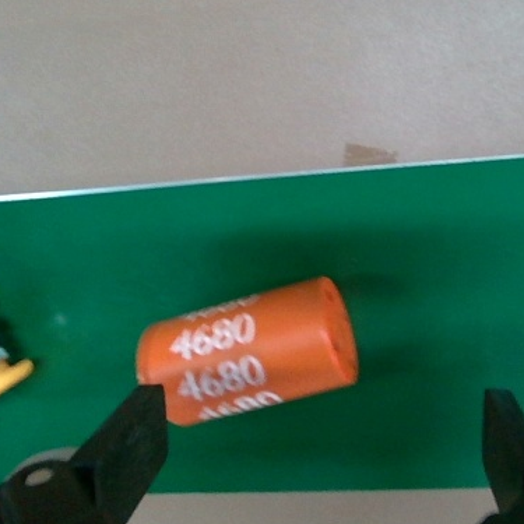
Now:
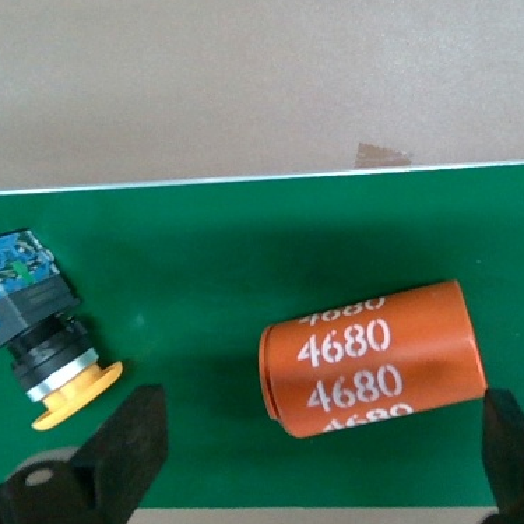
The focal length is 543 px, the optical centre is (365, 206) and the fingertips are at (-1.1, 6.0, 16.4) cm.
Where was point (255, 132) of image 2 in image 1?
[246, 135]
